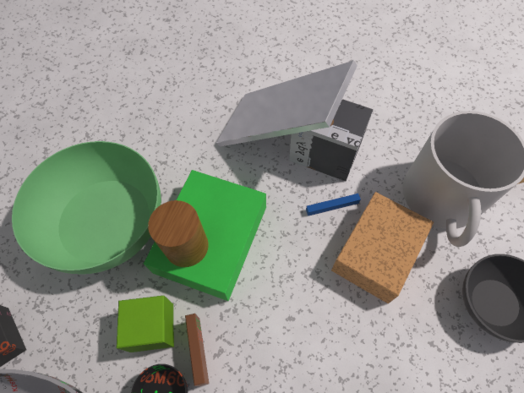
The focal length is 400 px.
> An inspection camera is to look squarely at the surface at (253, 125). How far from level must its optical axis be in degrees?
about 50 deg
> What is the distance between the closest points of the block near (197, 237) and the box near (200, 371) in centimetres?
about 2.5 cm
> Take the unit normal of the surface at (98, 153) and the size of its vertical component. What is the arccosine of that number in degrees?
about 77 deg
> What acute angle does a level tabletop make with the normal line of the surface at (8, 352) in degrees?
about 1 deg
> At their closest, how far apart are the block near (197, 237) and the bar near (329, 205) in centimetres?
about 4.4 cm
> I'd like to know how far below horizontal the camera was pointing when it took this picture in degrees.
about 63 deg
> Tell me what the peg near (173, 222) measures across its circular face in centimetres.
about 4.3 cm
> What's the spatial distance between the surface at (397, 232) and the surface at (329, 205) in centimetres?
about 7.9 cm
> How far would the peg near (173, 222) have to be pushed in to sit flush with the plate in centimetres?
about 5.9 cm
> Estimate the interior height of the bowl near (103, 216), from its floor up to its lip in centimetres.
about 4.7 cm
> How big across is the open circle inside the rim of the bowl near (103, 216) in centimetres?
about 13.9 cm
